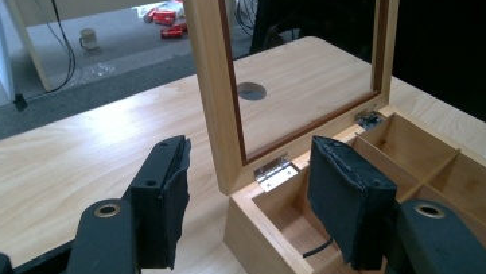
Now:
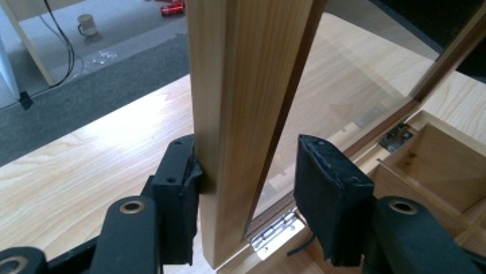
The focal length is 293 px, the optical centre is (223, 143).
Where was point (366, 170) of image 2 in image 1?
[346, 139]
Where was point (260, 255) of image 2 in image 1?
[264, 188]
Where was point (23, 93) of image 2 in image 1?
[19, 96]
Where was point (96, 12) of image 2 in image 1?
[98, 28]
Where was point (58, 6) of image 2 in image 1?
[67, 16]
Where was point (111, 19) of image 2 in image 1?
[112, 36]
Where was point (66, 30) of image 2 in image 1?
[71, 40]
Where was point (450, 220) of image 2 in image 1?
[408, 176]
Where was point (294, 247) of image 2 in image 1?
[288, 195]
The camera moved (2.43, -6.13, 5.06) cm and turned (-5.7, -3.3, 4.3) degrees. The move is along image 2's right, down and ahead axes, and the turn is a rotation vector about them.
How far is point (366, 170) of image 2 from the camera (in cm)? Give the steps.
Match in image 1: (346, 139)
Lens distortion: small
With the camera's turn undone = (346, 139) rotated by (5.7, 3.3, -4.3) degrees = (366, 99)
Parallax in y = 99 − 170 = -71 px
Pixels from centre = 99 − 143 = -44 px
Depth = (focal length × move down − pixels from centre × move ahead) ÷ parallax = (293 × (-6.13) − (-44) × 5.06) ÷ (-71) = (-1796.09 − (-222.64)) ÷ (-71) = -1573.45 ÷ (-71) = 22.2 cm
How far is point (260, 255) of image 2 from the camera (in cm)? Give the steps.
Match in image 1: (264, 188)
Lens distortion: small
With the camera's turn undone = (264, 188) rotated by (5.7, 3.3, -4.3) degrees = (283, 155)
Parallax in y = 155 − 255 = -100 px
Pixels from centre = 155 − 143 = 12 px
Depth = (focal length × move down − pixels from centre × move ahead) ÷ parallax = (293 × (-6.13) − 12 × 5.06) ÷ (-100) = (-1796.09 − 60.72) ÷ (-100) = -1856.81 ÷ (-100) = 18.6 cm
